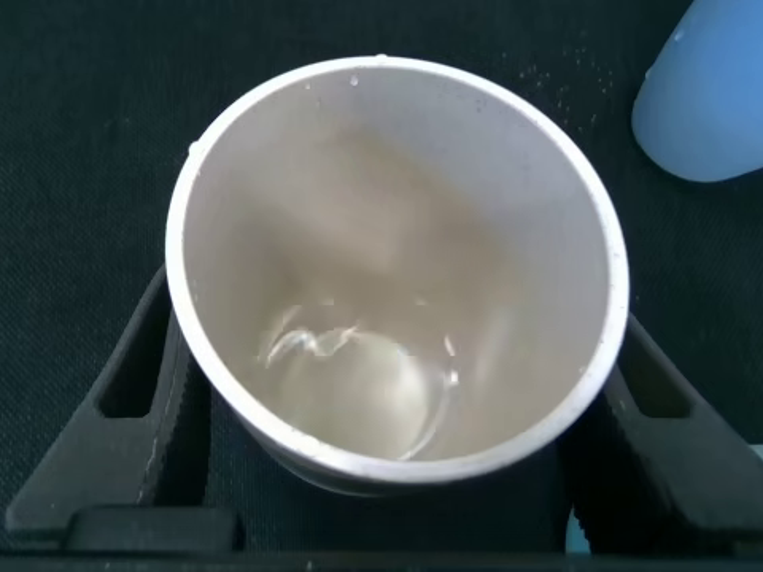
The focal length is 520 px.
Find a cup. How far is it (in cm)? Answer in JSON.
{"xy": [395, 255], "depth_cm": 13.7}
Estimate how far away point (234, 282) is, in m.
0.115
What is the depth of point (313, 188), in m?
0.119
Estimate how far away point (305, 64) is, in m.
0.226
